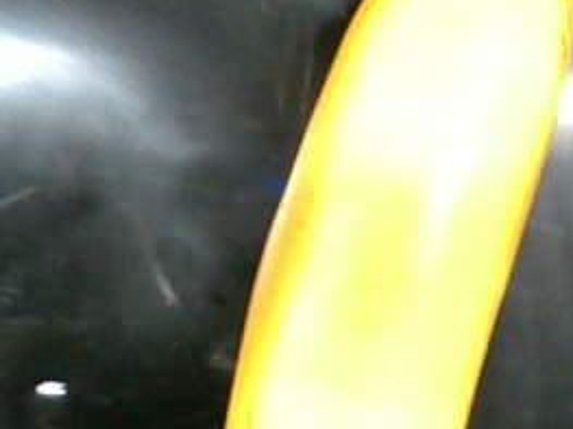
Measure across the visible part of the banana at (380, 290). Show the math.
Actual size ≈ 3.6 cm
Edges: (262, 262), (495, 317)
Size in the image = √((495 − 262)² + (317 − 262)²) = 239 px
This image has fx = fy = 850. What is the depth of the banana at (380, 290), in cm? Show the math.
Distance = focal length × actual size / size in the image = 850 × 3.6 / 239 = 12.8 cm
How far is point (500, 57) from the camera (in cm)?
12.3
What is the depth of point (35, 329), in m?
0.169
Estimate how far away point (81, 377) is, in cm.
17.2
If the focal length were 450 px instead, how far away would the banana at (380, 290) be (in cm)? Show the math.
Distance = focal length × actual size / size in the image = 450 × 3.6 / 239 = 6.8 cm
